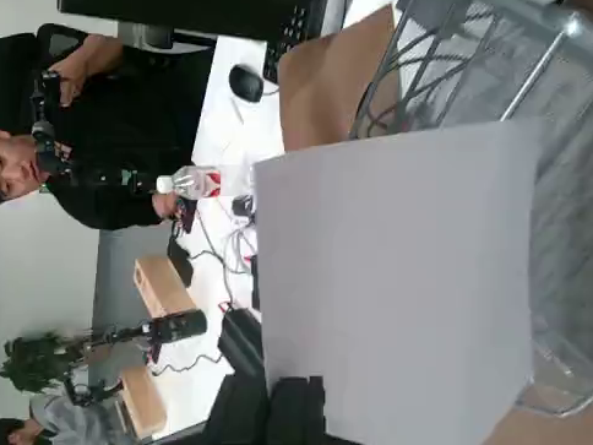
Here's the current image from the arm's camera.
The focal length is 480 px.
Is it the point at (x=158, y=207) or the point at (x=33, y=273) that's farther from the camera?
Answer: The point at (x=33, y=273).
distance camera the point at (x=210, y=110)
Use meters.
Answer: 1.18 m.
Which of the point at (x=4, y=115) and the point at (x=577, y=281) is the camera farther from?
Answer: The point at (x=4, y=115).
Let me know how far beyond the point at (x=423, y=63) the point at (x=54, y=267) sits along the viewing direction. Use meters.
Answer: 3.89 m.
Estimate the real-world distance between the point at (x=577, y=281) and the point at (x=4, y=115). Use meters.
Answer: 1.73 m.
